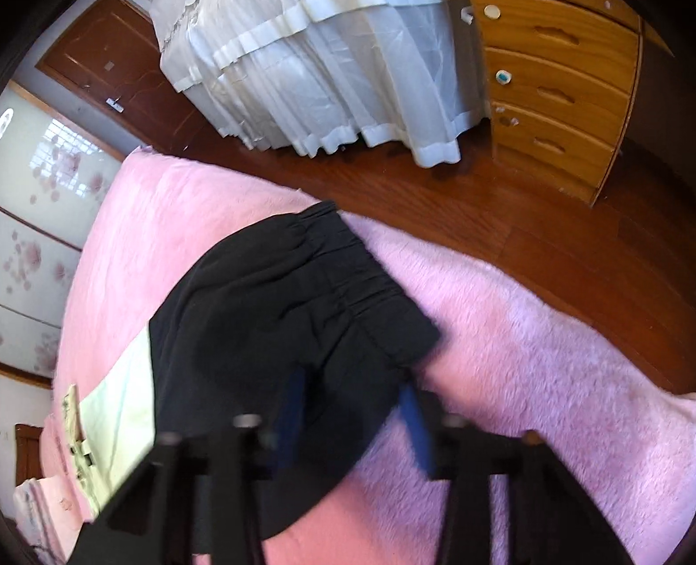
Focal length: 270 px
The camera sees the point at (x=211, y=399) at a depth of 128mm.
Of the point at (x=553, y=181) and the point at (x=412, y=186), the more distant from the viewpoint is the point at (x=412, y=186).
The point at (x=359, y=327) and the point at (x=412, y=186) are 773mm apart.
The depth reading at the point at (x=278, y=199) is 199mm.
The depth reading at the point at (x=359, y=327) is 118mm.
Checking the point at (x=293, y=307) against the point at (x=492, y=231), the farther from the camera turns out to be the point at (x=492, y=231).
